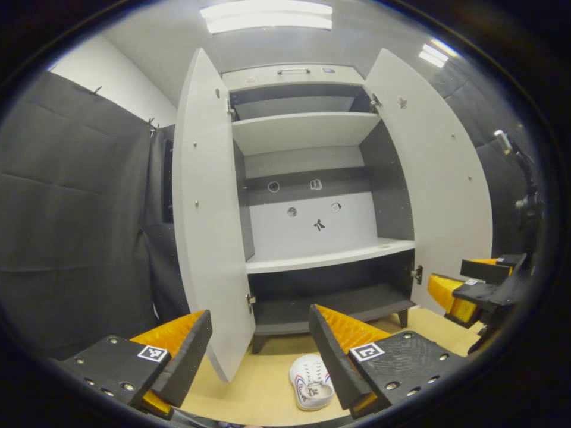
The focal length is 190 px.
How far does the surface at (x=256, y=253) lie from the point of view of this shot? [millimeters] 692 mm.
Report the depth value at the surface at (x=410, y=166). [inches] 17.0 in.
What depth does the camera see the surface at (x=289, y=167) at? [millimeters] 734 mm.
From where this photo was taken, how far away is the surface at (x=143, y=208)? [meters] 0.772 m.
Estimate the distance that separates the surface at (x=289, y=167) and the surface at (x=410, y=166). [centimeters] 45.7 cm.
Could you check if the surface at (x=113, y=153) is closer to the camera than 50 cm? No.
